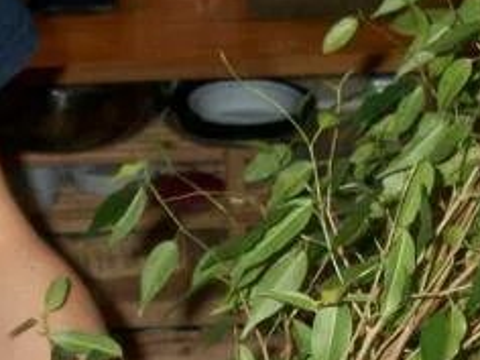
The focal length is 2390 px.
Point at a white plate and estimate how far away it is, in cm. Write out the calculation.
Position in the image: (245, 102)
Endpoints: (190, 104), (304, 102)
Apparent span = √((304 - 190)² + (104 - 102)²) = 114 px
True span ≈ 19.3 cm
Distance = focal length · true span / apparent span = 2390 · 19.3 / 114 = 404.6 cm
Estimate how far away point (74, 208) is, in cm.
405.3
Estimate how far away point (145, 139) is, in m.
4.088
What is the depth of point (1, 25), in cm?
261.4
